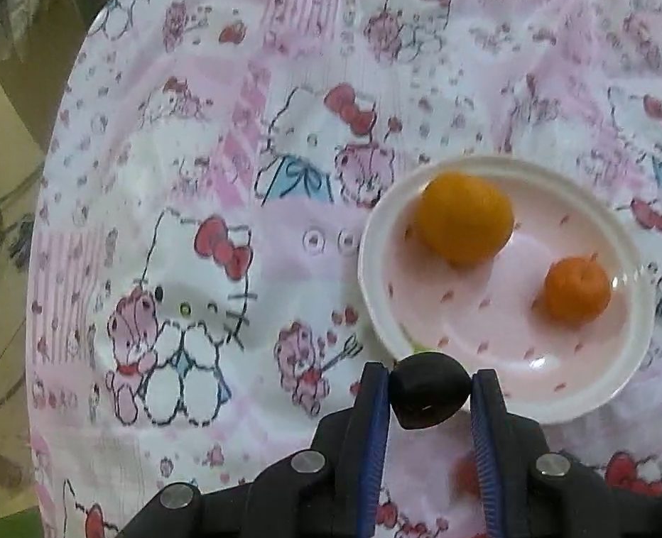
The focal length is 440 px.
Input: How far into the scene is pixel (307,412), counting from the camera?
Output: 23.3 cm
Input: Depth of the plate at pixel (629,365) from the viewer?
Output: 21.4 cm
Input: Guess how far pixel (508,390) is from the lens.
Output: 23.1 cm
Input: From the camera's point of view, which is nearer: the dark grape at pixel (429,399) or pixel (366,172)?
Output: the dark grape at pixel (429,399)
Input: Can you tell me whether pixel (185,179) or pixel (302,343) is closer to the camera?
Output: pixel (302,343)
